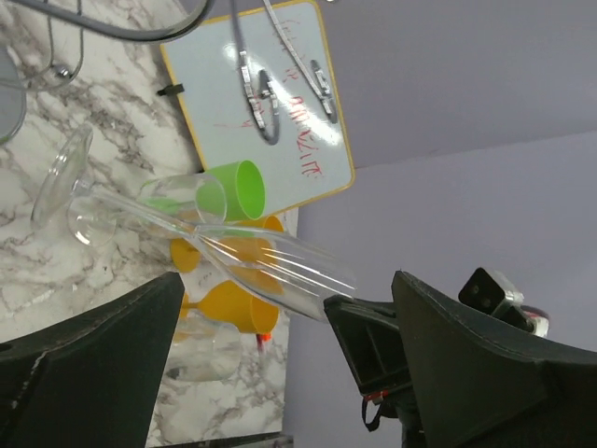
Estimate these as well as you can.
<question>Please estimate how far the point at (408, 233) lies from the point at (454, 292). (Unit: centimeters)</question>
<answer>~19.6 cm</answer>
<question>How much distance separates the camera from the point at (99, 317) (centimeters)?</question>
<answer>~9.2 cm</answer>
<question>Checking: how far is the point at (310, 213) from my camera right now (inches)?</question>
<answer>~44.8 in</answer>
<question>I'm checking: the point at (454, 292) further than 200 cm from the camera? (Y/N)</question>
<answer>N</answer>
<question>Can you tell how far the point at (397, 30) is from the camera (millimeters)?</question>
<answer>~687 mm</answer>
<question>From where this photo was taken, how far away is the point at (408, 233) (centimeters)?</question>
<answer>~99.4 cm</answer>
